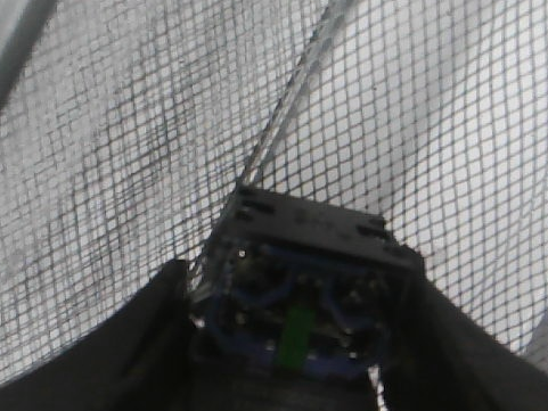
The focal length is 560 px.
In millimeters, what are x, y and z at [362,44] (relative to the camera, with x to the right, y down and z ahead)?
(36, -66, 225)

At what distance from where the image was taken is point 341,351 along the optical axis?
0.344 ft

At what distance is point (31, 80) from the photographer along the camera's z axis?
23.1cm

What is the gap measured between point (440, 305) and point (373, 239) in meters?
0.020

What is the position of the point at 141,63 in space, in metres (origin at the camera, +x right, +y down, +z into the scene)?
(-0.054, -0.058, 0.227)

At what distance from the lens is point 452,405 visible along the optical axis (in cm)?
8.3

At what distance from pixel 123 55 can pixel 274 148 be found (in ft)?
0.235

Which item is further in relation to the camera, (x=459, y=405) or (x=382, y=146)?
(x=382, y=146)

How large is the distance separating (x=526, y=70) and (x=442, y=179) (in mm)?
56

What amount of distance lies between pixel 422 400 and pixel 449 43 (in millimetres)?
168

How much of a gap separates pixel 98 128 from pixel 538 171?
18.0 cm

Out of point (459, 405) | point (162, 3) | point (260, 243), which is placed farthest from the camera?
point (162, 3)

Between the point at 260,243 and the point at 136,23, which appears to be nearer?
the point at 260,243

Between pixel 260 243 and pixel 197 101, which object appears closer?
pixel 260 243

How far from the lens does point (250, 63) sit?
0.748 feet

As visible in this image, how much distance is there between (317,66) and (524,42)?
0.277 feet

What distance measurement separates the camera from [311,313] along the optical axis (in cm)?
10.3

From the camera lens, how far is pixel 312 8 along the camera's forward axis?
0.225 meters

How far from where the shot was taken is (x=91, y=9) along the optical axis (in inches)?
8.91

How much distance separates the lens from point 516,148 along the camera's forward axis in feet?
0.738

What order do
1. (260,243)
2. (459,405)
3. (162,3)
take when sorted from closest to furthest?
(459,405) → (260,243) → (162,3)

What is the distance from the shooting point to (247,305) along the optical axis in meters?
0.103

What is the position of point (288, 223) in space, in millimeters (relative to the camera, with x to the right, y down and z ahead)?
(3, 4, 110)
